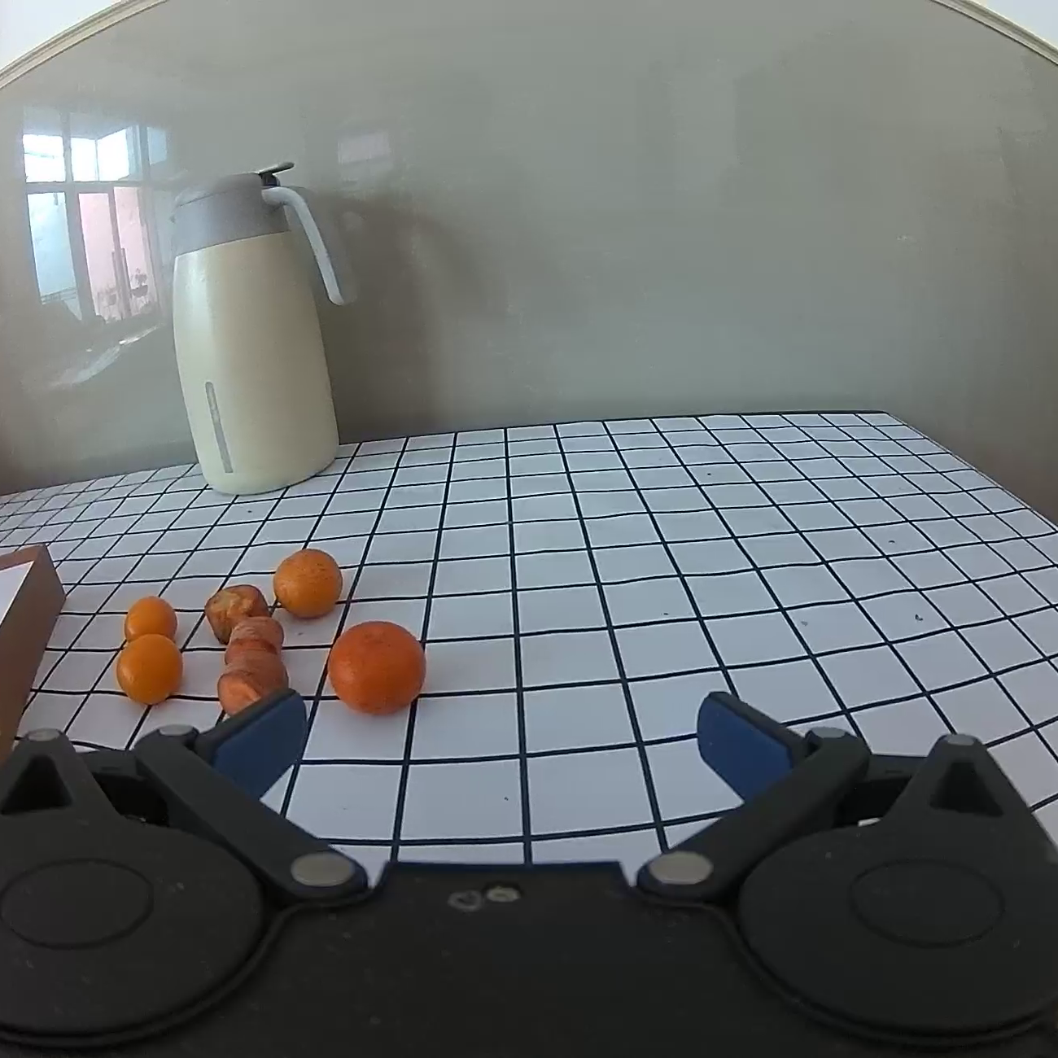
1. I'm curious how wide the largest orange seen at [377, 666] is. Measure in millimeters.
42 millimeters
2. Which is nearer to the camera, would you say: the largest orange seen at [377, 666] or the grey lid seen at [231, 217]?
the largest orange
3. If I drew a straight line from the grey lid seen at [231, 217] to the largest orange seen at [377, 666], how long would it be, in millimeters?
375 millimeters
